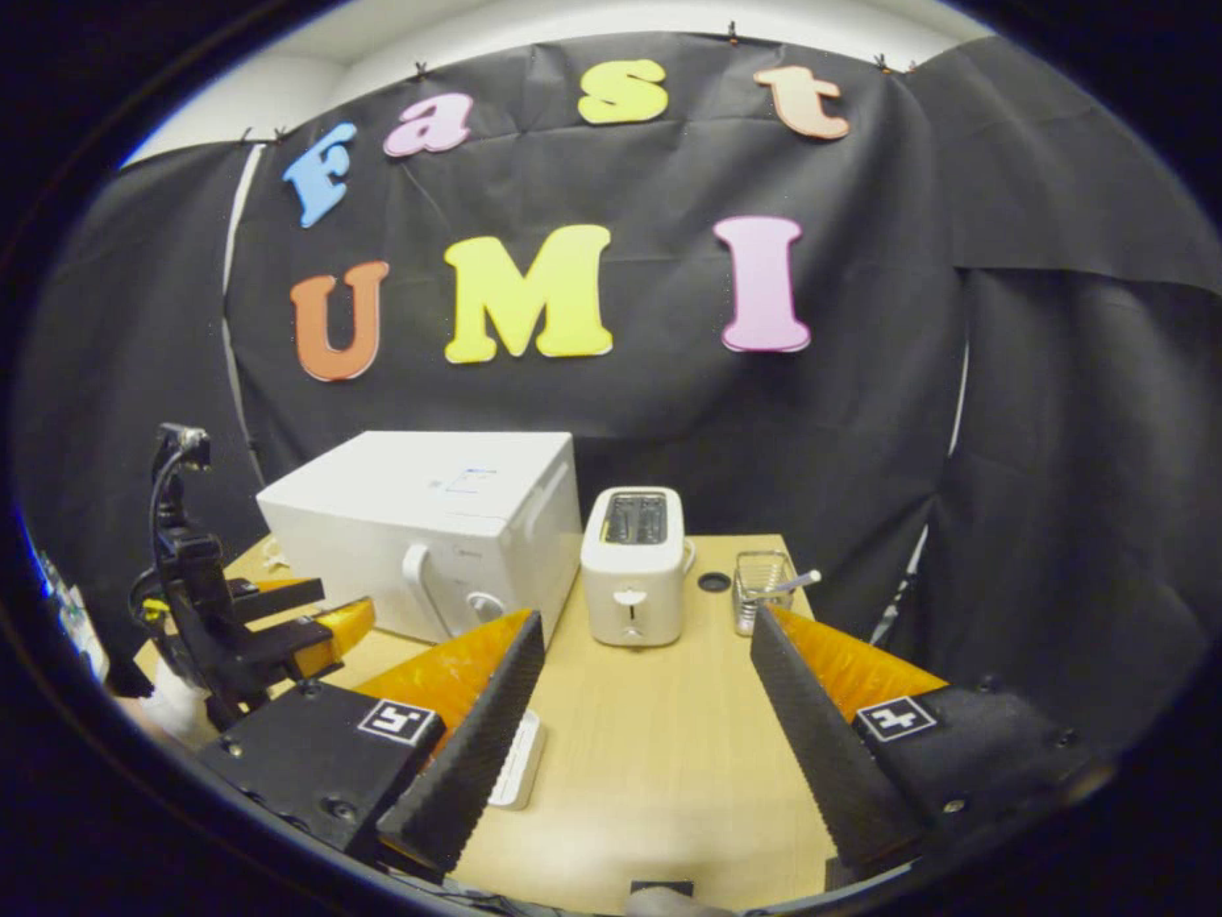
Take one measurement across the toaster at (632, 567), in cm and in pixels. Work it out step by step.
True span ≈ 13.1 cm
Edges: (581, 567), (689, 567)
Apparent span = 689 - 581 = 108 px
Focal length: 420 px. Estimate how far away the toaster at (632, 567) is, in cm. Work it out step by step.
Depth = focal length · true span / apparent span = 420 · 13.1 / 108 = 50.9 cm
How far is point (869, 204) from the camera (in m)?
0.612
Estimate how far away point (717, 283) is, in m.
0.733
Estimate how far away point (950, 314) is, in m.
0.660
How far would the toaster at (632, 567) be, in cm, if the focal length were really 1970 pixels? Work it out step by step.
Depth = focal length · true span / apparent span = 1970 · 13.1 / 108 = 239.0 cm
